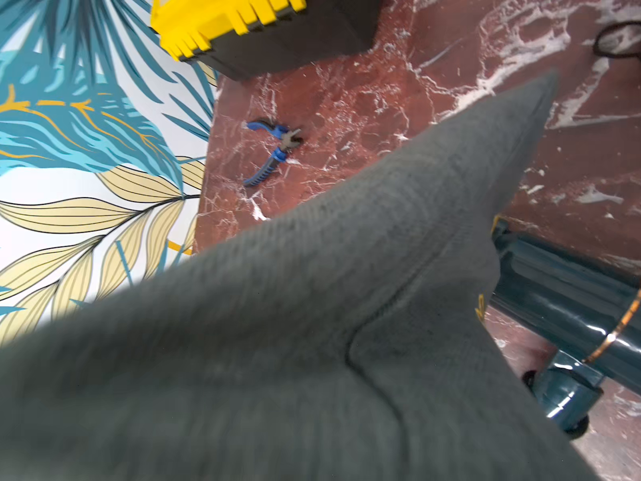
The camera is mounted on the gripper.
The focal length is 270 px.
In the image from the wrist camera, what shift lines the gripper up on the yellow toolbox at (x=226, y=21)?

left: 4.0 inches and up: 6.5 inches

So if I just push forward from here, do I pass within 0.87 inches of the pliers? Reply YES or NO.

NO

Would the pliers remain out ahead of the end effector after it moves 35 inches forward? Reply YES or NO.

NO

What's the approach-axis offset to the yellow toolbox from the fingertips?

14.7 inches

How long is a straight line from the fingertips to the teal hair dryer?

8.1 inches

